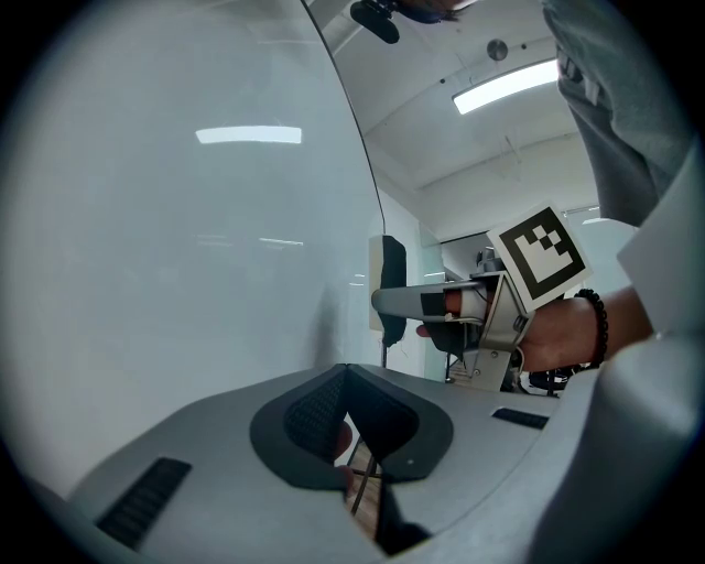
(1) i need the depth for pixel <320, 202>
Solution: It's about 18.9 cm away.
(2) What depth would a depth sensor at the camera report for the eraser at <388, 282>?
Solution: About 18.4 cm.
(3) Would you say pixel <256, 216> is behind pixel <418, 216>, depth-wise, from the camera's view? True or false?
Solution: false
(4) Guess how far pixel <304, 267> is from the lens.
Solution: Its depth is about 16.0 cm.
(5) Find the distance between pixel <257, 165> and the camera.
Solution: Looks like 9.6 cm.
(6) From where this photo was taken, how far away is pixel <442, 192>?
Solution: Roughly 242.8 cm.
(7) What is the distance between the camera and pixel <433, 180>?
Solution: Estimated at 239.8 cm.
